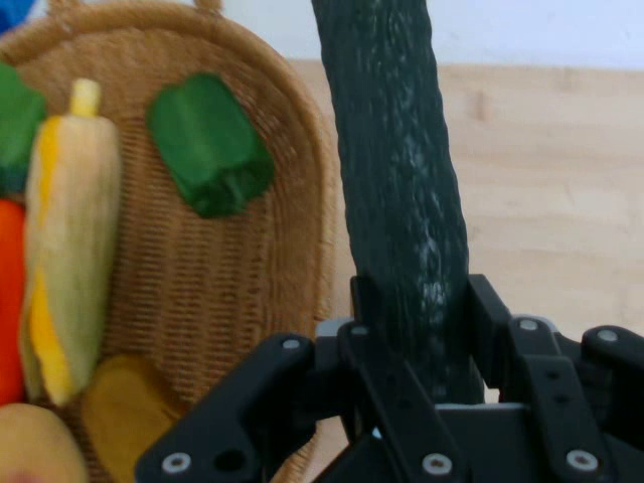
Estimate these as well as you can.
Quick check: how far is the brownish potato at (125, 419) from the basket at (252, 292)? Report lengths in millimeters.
Approximately 112 millimeters.
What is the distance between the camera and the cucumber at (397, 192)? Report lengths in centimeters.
Approximately 17.8 centimeters.
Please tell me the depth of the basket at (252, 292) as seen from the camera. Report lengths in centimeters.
Approximately 41.4 centimeters.
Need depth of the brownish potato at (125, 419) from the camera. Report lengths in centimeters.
Approximately 35.2 centimeters.
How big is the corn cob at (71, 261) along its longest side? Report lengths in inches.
Approximately 8.1 inches.
